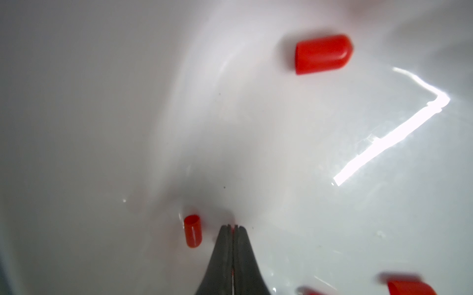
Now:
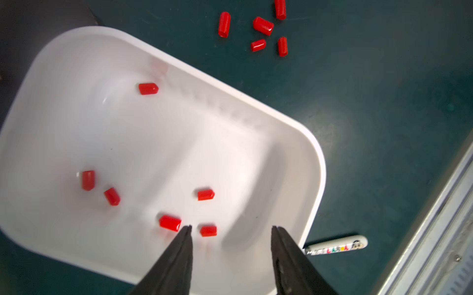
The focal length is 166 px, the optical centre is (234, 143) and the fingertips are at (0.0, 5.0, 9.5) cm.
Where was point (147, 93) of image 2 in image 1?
[315, 68]
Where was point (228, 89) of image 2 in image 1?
out of view
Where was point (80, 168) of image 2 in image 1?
[181, 210]
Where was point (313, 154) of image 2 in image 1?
out of view
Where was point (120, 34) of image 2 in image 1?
out of view
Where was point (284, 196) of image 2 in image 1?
out of view
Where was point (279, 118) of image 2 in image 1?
out of view
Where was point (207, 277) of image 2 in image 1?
out of view
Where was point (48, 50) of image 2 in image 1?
out of view
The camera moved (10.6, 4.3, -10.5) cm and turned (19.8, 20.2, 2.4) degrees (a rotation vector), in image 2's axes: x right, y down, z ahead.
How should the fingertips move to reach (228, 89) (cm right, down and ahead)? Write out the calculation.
Match in image 1: out of view, so can't triangulate
Estimated depth ~ 13.0 cm
Right of the camera ~ -0.4 cm
Down from the camera ~ -4.0 cm
From the fingertips = (right, down, depth) - fingertips = (-0.4, -4.0, 13.0) - (0.0, 5.0, 9.5) = (-0.4, -9.0, 3.5) cm
Between the fingers? no
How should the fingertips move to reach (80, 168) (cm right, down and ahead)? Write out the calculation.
Match in image 1: (181, 210)
Lens distortion: small
Corrected for the turn = (181, 210) rotated by (-19.8, -20.2, -2.4) degrees = (81, 328)
Parallax in y = 328 - 168 = 160 px
Pixels from centre = 328 - 143 = 185 px
Depth = (focal length * move down - pixels from centre * move ahead) / parallax = (166 * 4.3 - 185 * (-10.5)) / 160 = (713.8 - (-1942.5)) / 160 = 2656.3 / 160 = 16.6 cm
Right of the camera ~ -15.4 cm
Down from the camera ~ 2.3 cm
From the fingertips = (right, down, depth) - fingertips = (-15.4, 2.3, 16.6) - (0.0, 5.0, 9.5) = (-15.4, -2.7, 7.1) cm
Between the fingers? no
